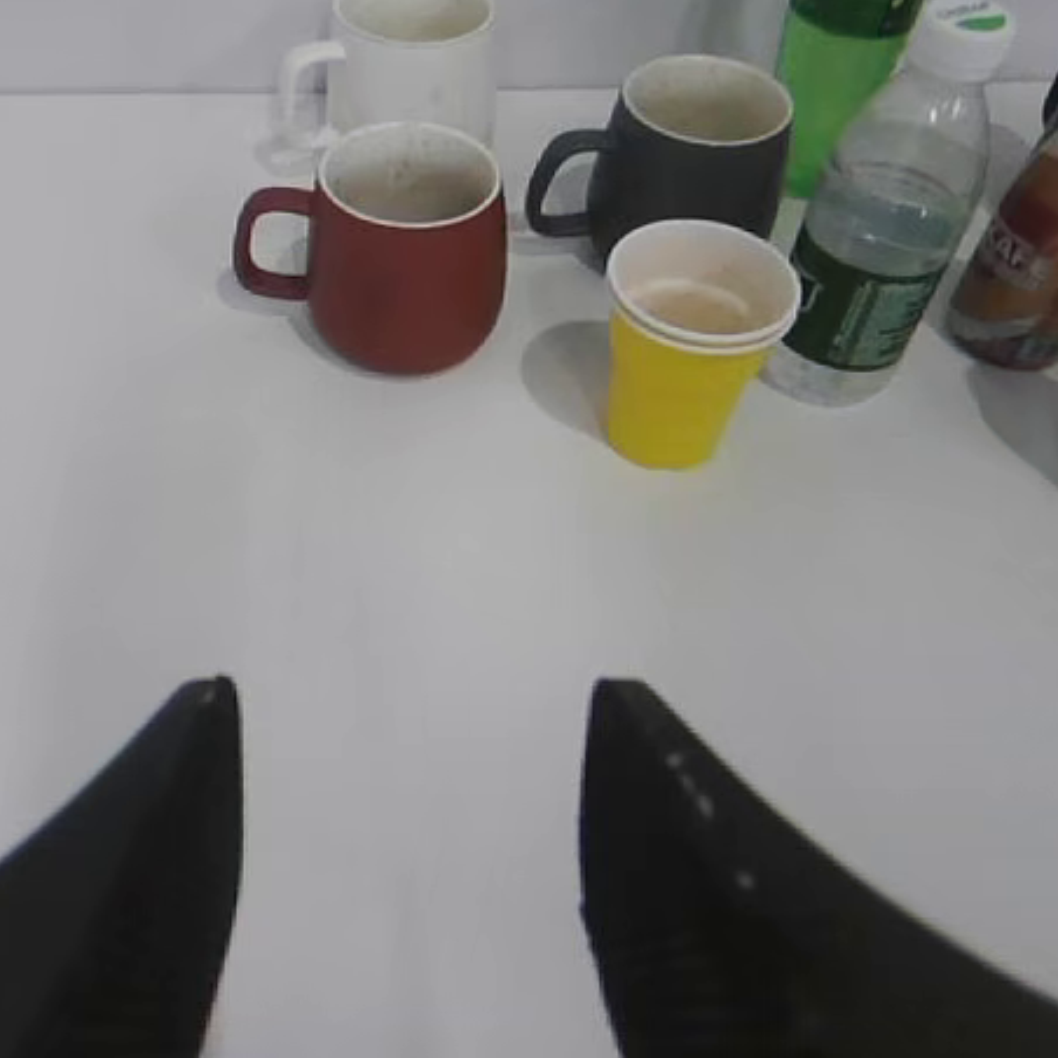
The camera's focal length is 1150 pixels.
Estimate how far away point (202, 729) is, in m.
0.10
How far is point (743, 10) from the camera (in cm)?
66.7
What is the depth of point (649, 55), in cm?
68.2
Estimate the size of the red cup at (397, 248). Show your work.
Real size ≈ 12.2 cm
Opposite edges: (235, 248), (506, 248)
Apparent size = 506 - 235 = 271 px
